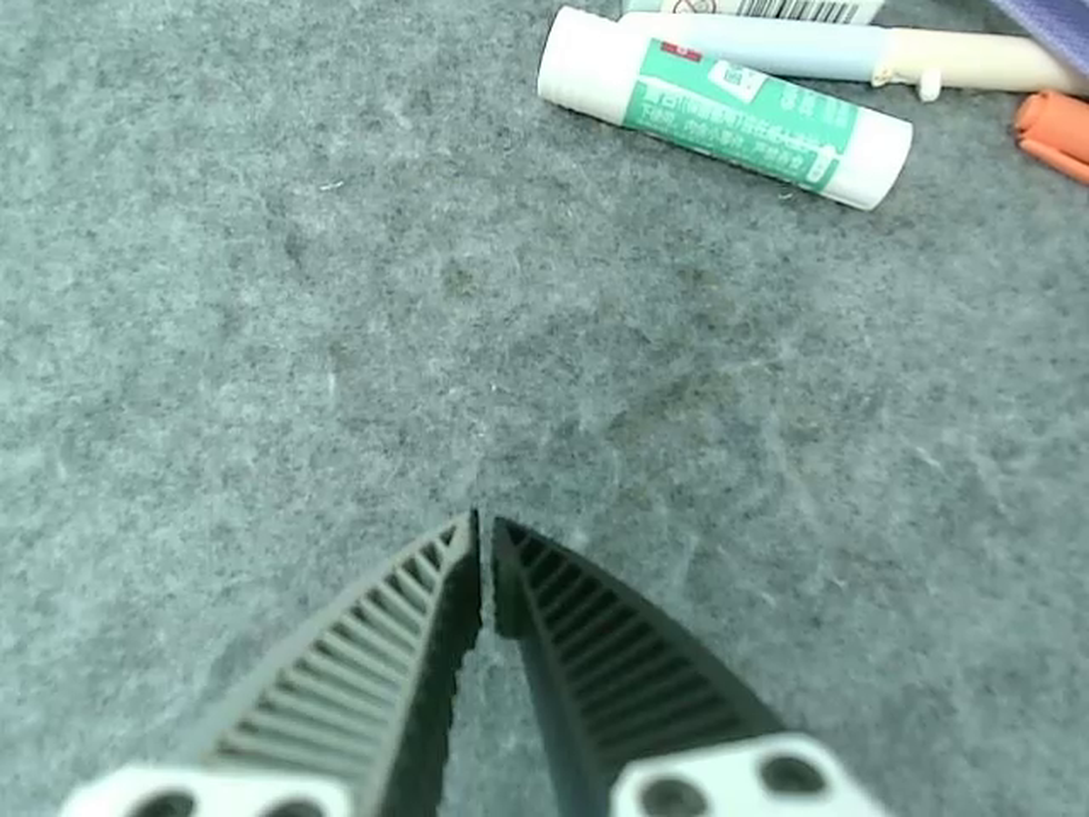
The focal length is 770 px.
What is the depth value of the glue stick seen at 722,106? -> About 16.4 centimeters.
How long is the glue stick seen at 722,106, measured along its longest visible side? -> About 8.1 centimeters.
